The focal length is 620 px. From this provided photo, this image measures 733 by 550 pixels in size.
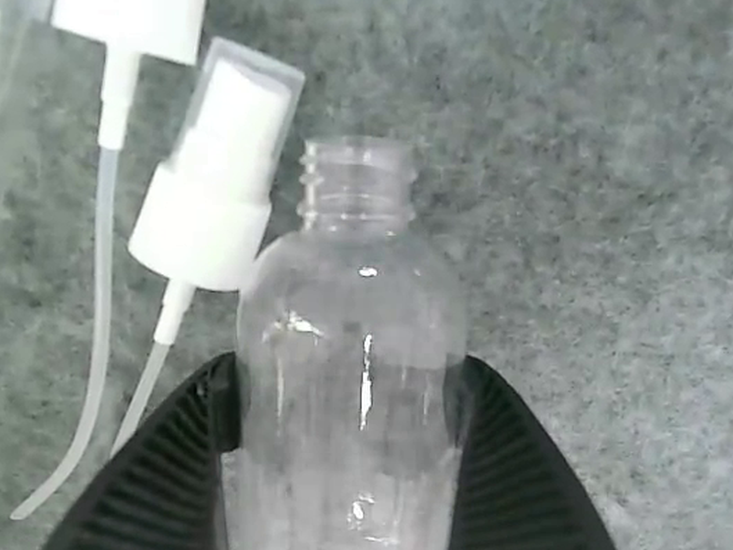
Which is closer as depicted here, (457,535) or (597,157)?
(457,535)

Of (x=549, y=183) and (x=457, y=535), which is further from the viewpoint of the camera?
(x=549, y=183)

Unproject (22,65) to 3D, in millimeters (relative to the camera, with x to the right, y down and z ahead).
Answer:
(-67, -41, 123)

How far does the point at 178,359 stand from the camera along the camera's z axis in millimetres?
145

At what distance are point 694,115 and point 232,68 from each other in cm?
9.7

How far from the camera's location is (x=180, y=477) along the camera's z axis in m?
0.10

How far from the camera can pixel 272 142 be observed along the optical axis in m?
0.12

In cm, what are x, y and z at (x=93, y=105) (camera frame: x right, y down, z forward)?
(-5.4, -3.4, 12.6)

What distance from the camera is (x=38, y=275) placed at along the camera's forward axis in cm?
13.6

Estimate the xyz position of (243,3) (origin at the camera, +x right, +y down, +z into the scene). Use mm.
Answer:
(-24, -53, 122)

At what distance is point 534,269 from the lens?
0.14 m

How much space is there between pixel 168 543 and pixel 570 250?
0.334 feet

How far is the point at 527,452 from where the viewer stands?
0.334 feet

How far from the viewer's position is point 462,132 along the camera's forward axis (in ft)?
0.43

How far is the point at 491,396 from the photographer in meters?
0.12

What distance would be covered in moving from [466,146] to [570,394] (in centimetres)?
6.7

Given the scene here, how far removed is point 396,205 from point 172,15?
0.05 metres

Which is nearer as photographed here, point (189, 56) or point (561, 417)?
point (189, 56)

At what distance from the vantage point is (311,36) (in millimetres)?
124

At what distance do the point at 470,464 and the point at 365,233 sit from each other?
45 millimetres

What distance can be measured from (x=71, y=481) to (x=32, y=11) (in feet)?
0.35
